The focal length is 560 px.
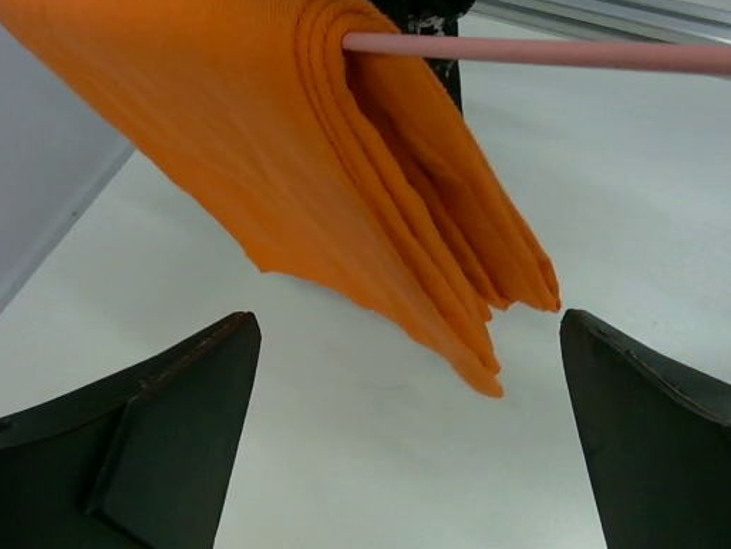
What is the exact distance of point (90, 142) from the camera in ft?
2.085

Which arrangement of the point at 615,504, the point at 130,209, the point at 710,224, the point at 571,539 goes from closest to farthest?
the point at 615,504 < the point at 571,539 < the point at 710,224 < the point at 130,209

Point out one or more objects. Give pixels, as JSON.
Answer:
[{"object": "bar", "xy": [582, 51]}]

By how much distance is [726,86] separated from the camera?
19.34 inches

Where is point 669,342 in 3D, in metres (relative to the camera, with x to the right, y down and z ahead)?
(0.239, 0.053, 0.422)

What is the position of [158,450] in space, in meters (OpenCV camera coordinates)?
(-0.035, 0.030, 0.097)

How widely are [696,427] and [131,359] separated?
544 millimetres

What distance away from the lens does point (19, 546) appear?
0.222 ft

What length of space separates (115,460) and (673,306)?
0.449 meters

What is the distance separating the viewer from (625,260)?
0.455m

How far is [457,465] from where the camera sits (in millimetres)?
431

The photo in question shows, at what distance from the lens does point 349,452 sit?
45.7cm

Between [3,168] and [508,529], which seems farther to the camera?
[3,168]

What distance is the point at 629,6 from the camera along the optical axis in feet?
1.672

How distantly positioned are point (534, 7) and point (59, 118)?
1.673 ft

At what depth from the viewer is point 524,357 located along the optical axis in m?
0.448

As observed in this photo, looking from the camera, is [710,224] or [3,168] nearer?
[710,224]

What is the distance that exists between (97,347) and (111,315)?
3.4cm
